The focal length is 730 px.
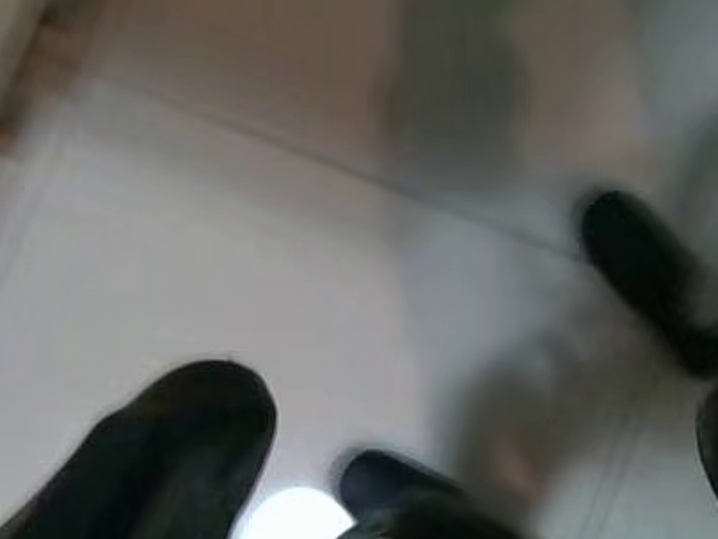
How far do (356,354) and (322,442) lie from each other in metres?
0.079

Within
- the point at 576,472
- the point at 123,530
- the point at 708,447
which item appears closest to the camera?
the point at 123,530

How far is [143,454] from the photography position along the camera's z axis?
72mm

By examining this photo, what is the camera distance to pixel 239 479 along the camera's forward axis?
0.092 m

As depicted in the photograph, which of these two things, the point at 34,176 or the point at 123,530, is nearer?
the point at 123,530

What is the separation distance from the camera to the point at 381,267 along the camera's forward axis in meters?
0.632

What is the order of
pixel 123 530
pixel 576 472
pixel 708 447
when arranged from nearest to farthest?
pixel 123 530 → pixel 708 447 → pixel 576 472

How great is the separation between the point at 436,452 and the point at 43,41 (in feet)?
1.572

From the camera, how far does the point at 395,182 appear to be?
65.0 cm

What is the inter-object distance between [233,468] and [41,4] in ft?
2.190

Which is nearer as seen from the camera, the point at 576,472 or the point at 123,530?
the point at 123,530

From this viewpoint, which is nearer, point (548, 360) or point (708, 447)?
point (708, 447)

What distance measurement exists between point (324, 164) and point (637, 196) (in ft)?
0.908

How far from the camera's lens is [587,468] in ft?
1.906

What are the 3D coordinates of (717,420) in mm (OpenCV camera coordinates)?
(49, 20, 93)

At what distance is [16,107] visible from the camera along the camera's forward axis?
0.650 metres

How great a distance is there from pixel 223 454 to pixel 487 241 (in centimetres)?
55.9

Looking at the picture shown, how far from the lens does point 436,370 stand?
23.96 inches

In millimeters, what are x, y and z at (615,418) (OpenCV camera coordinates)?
(215, 125, 584)

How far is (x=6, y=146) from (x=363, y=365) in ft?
1.157

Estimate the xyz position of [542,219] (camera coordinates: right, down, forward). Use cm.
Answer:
(16.1, -4.3, 62.6)

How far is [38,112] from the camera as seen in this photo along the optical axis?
2.138 ft

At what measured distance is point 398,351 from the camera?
0.616 metres
